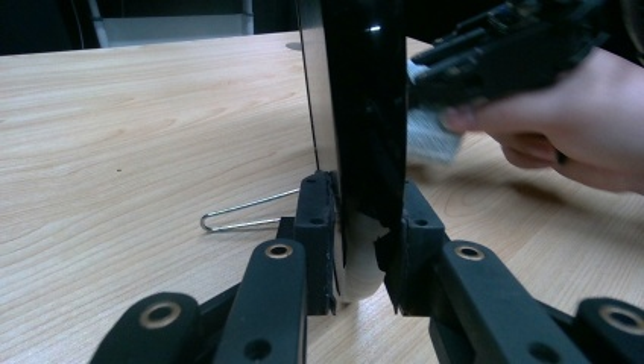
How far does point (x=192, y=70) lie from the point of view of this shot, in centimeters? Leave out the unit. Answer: 39.6
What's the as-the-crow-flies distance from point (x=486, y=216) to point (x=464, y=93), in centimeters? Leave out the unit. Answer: 9.7
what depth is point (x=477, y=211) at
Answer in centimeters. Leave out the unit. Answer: 23.6
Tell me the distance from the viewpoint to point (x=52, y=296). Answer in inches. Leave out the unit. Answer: 6.1
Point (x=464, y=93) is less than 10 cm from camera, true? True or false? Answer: false
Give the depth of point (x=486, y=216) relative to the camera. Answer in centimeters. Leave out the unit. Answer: 23.3
